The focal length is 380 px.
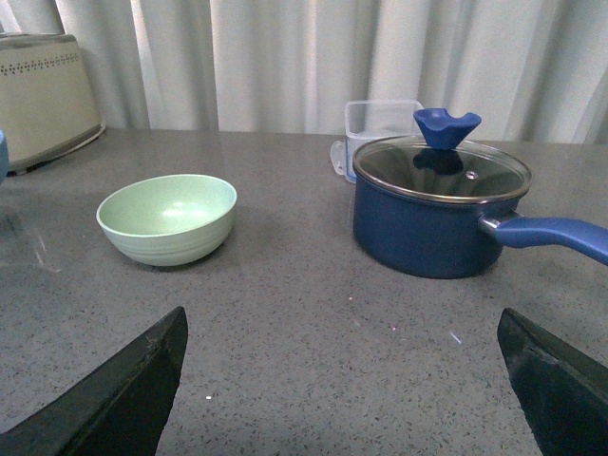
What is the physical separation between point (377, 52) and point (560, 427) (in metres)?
0.719

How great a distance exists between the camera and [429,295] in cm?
34.9

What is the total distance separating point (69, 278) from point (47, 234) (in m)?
0.111

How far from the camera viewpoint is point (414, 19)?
2.117 feet

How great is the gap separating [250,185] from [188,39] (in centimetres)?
38.1

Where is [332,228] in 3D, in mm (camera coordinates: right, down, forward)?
(33, -5, 453)

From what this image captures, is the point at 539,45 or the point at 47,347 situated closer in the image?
the point at 47,347

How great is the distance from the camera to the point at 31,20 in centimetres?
72.1

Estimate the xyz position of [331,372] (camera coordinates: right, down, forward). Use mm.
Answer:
(19, 102, 275)

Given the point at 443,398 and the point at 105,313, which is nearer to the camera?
the point at 443,398

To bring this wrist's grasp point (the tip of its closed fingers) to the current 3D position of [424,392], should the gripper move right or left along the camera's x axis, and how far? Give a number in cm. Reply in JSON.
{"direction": "right", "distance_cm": 7.5}

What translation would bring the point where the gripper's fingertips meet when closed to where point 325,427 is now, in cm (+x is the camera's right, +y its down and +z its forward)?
(0.5, 10.1, 13.9)

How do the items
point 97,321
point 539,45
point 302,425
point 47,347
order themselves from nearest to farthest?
point 302,425, point 47,347, point 97,321, point 539,45

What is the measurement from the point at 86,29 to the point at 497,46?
761 millimetres

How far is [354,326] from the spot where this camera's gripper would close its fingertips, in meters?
0.225

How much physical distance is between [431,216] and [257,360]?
0.189m

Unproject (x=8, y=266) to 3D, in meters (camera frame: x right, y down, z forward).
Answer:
(-0.306, 0.035, 0.387)

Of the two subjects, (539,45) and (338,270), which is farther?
(539,45)

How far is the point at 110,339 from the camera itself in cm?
30.2

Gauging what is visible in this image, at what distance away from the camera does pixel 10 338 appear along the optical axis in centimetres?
30.3

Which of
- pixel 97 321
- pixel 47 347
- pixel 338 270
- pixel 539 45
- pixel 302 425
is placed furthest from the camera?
pixel 539 45

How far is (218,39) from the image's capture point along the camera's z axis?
700 mm

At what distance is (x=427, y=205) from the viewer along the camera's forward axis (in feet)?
1.070

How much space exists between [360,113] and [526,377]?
0.709m

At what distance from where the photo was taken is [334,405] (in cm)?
25.2

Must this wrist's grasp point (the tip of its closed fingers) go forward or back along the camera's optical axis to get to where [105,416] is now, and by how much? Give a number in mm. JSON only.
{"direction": "back", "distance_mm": 35}

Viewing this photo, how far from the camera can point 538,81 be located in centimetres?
70.6
